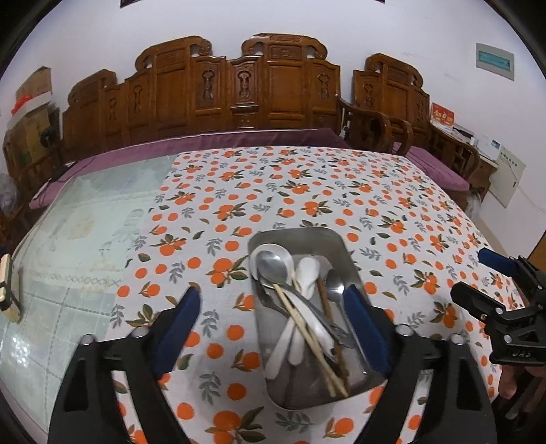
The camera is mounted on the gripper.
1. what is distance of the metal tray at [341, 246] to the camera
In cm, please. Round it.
26
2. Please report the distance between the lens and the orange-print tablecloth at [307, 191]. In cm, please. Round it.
44
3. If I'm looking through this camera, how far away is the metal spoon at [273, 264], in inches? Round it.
11
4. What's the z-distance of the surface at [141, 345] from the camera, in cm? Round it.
6
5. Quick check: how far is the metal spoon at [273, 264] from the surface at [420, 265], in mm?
260
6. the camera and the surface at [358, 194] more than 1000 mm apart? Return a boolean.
False
